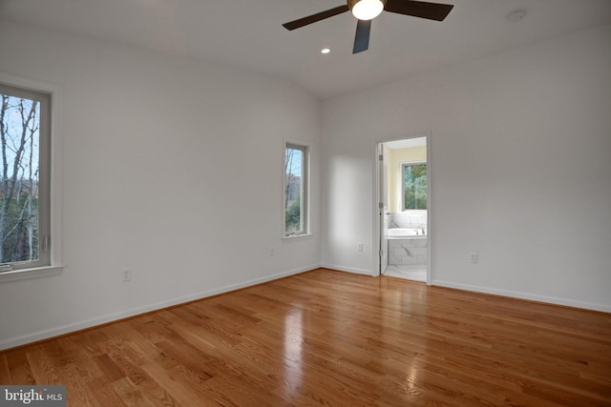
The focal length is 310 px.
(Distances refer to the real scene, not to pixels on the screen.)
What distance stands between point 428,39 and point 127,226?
368 cm

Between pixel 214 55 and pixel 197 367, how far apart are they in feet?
10.5

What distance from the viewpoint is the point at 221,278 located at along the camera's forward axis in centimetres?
391

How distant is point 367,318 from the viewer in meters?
3.06

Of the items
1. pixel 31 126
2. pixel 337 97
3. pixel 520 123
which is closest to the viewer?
pixel 31 126

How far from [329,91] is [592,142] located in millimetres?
3319

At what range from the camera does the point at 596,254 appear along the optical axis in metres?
3.19

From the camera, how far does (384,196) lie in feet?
16.3

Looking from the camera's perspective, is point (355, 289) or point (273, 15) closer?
point (273, 15)

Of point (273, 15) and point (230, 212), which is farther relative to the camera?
point (230, 212)

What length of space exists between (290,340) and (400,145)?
573cm

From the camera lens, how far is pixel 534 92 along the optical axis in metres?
3.51

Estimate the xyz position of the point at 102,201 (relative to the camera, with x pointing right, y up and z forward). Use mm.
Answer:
(-1929, 18, 2965)

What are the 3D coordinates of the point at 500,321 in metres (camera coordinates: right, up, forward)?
(1.85, -1.12, 2.96)

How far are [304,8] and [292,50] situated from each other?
915mm

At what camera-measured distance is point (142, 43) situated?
3.14 m

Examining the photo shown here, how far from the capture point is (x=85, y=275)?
9.42 ft

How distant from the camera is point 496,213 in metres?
3.75

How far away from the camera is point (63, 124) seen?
2.73 metres

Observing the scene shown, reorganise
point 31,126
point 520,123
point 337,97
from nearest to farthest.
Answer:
1. point 31,126
2. point 520,123
3. point 337,97

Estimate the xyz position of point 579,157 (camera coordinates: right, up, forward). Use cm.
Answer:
(287, 48, 326)

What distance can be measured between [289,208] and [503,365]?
133 inches

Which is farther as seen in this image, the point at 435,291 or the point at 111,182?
the point at 435,291
